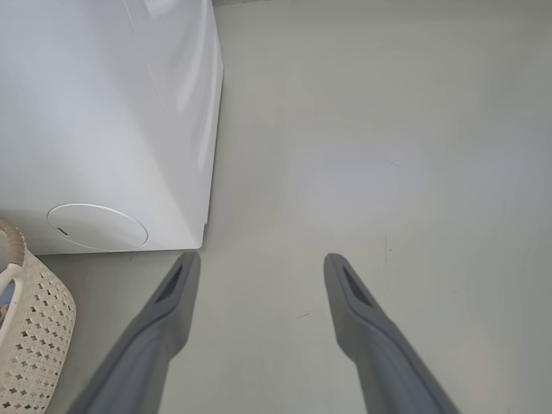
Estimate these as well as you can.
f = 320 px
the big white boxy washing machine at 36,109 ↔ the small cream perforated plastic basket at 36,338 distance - 0.22 m.
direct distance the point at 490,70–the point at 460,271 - 0.42 m.
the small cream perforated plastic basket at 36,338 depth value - 0.27 m.
